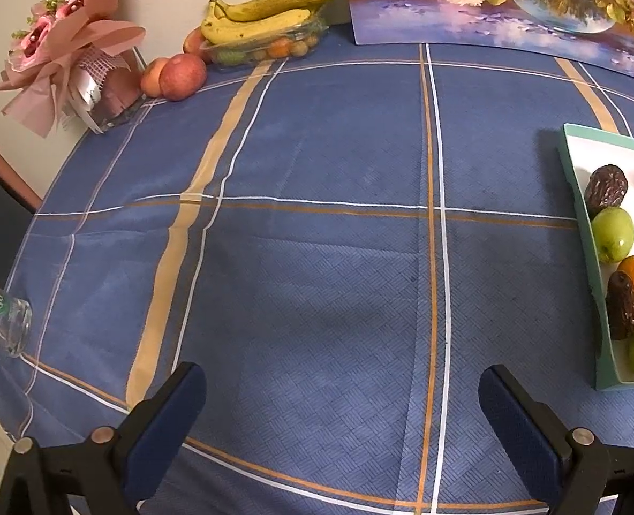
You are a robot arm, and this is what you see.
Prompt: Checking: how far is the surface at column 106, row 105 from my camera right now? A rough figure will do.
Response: Maybe 17 inches.

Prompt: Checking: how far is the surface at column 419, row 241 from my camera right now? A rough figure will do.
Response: Maybe 9 inches.

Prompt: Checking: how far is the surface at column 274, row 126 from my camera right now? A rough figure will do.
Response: Maybe 13 inches.

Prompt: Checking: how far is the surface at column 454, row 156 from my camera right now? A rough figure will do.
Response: Maybe 10 inches.

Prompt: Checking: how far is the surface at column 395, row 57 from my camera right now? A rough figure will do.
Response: Maybe 14 inches.

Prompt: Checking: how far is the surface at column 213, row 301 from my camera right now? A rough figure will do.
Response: Maybe 10 inches.

